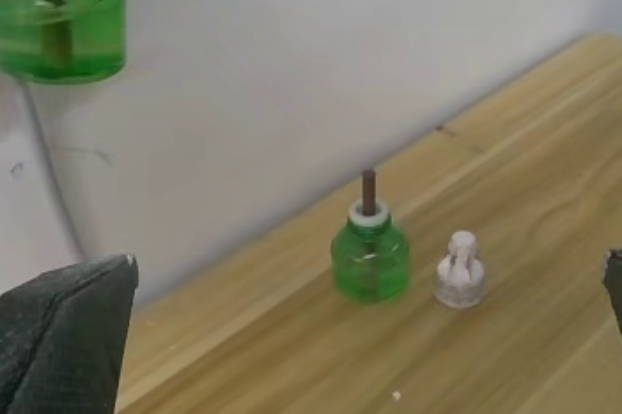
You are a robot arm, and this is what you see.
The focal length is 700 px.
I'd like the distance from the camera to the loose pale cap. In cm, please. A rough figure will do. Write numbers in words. Thirty-seven centimetres
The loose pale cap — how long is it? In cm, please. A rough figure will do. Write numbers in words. Four centimetres
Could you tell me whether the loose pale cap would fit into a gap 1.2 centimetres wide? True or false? False
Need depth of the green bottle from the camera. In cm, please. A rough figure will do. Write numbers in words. Twenty centimetres
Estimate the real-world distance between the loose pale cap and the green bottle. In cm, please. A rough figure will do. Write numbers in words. Twenty-four centimetres
